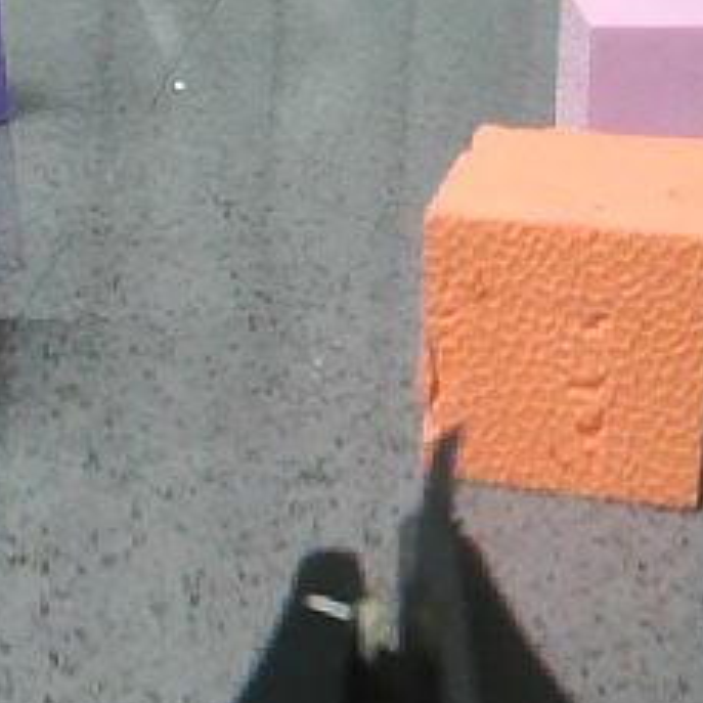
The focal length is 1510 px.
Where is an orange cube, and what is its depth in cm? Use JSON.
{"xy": [575, 244], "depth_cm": 29.5}
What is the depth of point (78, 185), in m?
0.490
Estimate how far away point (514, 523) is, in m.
0.307
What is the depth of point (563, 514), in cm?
30.9
